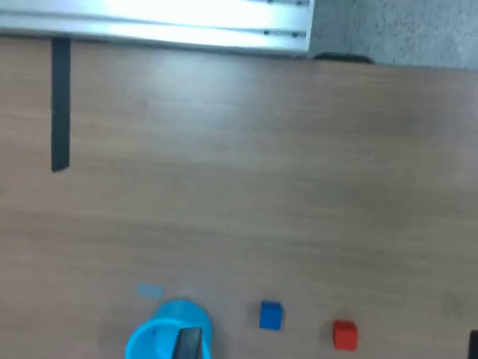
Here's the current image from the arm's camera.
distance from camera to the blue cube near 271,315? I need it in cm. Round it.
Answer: 56 centimetres.
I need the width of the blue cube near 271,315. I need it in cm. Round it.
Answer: 3 centimetres.
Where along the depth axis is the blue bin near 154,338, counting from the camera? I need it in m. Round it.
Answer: 0.60 metres.
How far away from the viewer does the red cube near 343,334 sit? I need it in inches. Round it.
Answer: 22 inches.
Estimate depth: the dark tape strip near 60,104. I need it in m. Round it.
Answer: 0.56 metres.
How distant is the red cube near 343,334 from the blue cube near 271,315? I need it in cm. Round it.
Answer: 9 centimetres.
